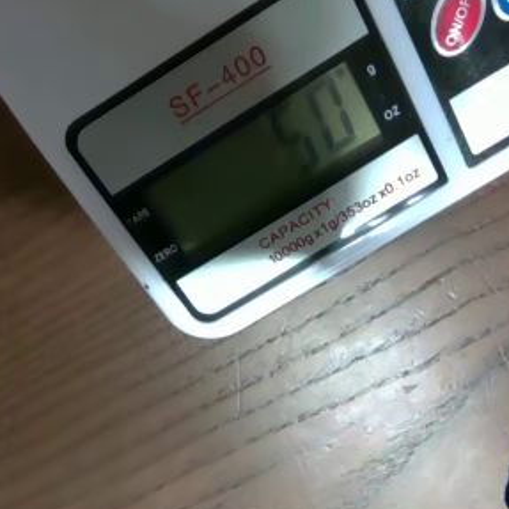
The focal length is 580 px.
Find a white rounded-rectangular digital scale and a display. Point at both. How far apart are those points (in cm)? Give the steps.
White rounded-rectangular digital scale: at (270, 89), depth: about 12.3 cm
Display: at (263, 169), depth: about 12.9 cm
Offset across the image: about 1.6 cm
Depth offset = 12.9 - 12.3 = 0.6 cm
Distance = sqrt(offset across the image^2 + depth offset^2) = sqrt(1.6^2 + 0.6^2) = 1.7 cm
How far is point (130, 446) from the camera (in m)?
0.167
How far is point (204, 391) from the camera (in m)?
0.164
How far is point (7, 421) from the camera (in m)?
0.163
